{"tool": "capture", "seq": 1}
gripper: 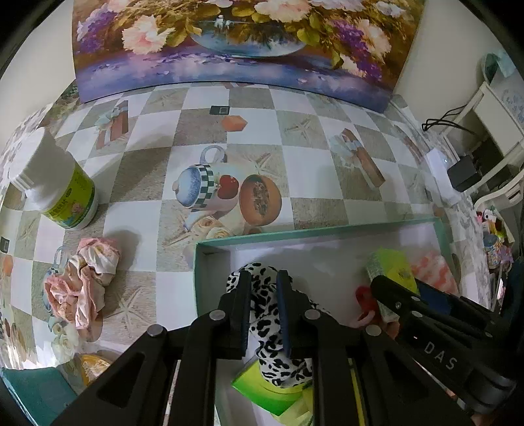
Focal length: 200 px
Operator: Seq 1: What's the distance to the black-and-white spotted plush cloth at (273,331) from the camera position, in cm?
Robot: ~10.1 cm
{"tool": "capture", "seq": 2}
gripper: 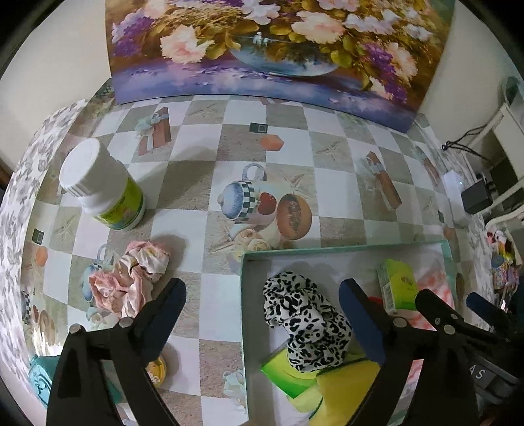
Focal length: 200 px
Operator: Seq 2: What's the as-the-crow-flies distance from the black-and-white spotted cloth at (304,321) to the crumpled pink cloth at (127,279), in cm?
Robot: ~16.0 cm
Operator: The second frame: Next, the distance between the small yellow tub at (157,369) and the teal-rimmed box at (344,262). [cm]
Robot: ~21.9 cm
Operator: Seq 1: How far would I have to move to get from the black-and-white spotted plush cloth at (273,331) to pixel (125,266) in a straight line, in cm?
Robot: ~13.3 cm
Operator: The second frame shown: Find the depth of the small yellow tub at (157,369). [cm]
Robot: ~13.4 cm
